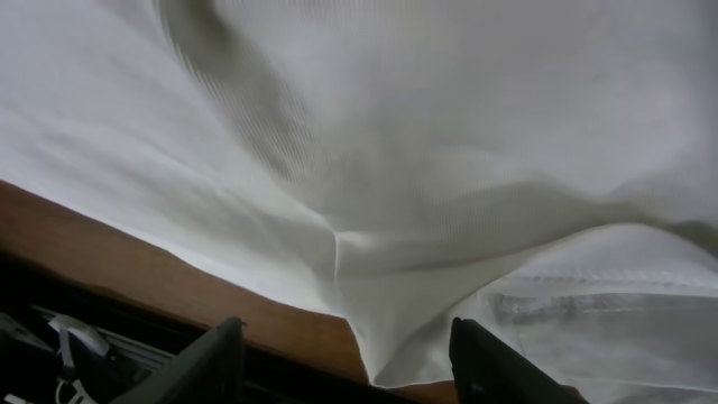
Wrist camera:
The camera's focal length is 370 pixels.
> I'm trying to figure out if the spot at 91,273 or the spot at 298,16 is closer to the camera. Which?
The spot at 298,16
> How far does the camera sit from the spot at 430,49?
~6.6 cm
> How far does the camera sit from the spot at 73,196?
~14.2 cm
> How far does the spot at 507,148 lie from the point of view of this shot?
~7.0 cm
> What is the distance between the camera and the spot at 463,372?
~8.6 cm
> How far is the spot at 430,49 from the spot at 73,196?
~14.8 cm
